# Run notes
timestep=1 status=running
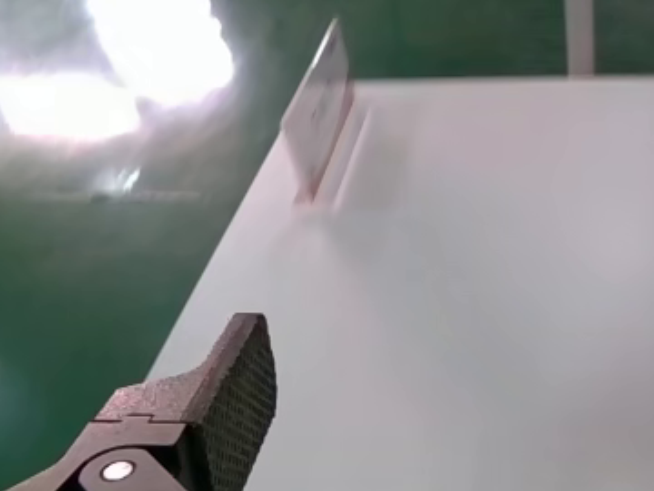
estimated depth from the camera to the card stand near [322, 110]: 787 millimetres
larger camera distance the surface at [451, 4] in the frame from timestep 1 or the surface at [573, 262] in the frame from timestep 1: the surface at [451, 4] in the frame from timestep 1
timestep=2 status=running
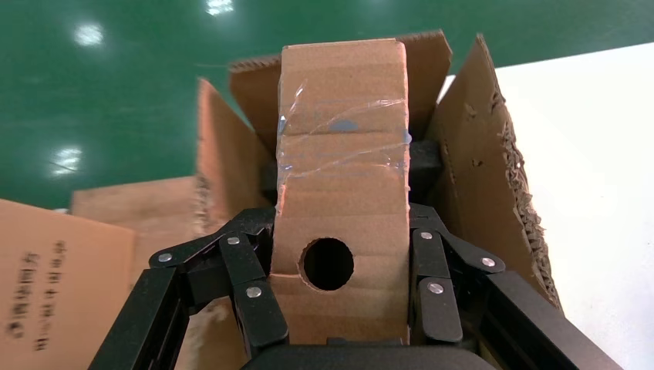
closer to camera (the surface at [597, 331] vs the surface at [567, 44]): the surface at [597, 331]
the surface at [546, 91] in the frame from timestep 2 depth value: 496 millimetres
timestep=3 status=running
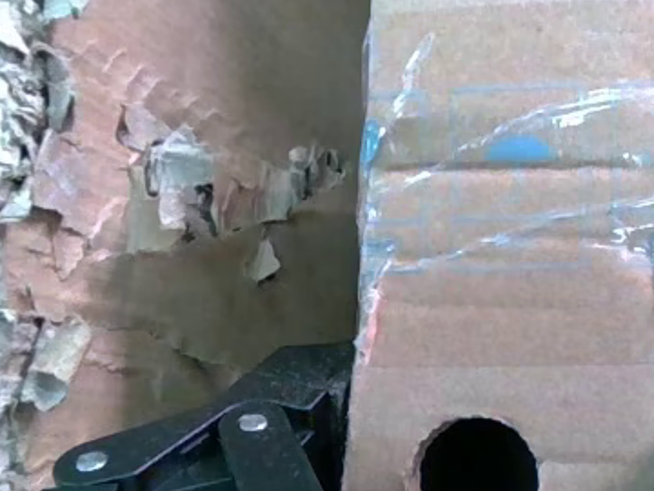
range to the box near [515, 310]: 127 millimetres
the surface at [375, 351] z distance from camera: 134 millimetres
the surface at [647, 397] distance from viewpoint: 117 millimetres
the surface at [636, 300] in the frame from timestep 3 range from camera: 121 millimetres
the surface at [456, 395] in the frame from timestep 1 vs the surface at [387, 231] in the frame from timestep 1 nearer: the surface at [456, 395] in the frame from timestep 1
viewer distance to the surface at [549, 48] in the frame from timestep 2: 516 millimetres
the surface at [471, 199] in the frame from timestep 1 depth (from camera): 701 millimetres
